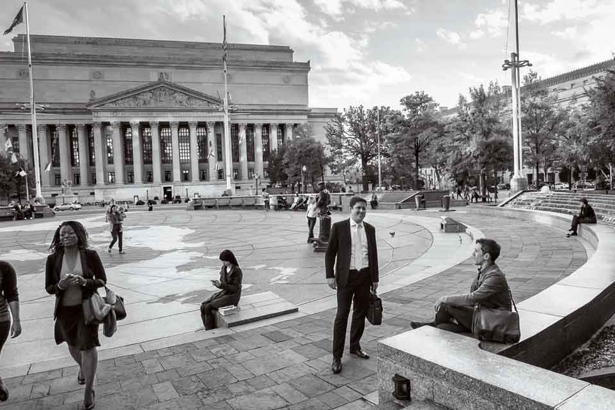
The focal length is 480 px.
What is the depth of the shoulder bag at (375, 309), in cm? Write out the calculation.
Opposite edges: (375, 292), (373, 325)
True size ≈ 36.9 cm
Apparent size = √((375 − 373)² + (325 − 292)²) = 33 px
Distance from the camera = focal length × true size / apparent size = 480 × 36.9 / 33 = 536.7 cm
